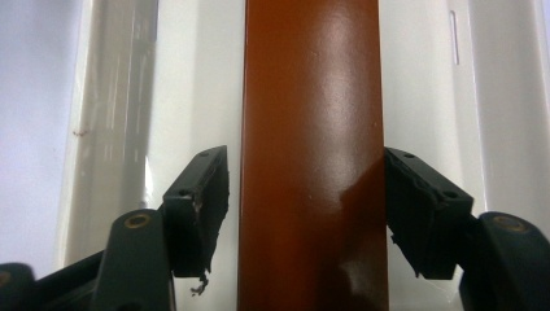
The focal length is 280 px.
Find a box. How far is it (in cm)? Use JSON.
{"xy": [311, 97], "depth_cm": 8.3}
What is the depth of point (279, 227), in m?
0.079
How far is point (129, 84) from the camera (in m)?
0.132
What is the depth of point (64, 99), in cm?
13.5
